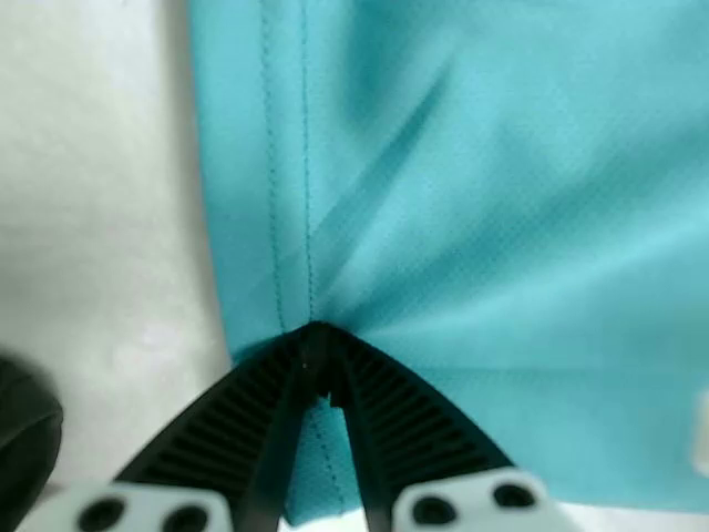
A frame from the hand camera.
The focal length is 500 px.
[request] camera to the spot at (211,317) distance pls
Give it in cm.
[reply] 13.6cm
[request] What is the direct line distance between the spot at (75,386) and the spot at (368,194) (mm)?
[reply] 98mm
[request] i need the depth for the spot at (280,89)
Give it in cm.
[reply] 11.2cm
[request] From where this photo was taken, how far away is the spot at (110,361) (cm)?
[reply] 14.0cm
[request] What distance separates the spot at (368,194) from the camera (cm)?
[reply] 12.5cm
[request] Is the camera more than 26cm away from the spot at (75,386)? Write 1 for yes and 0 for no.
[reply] 0
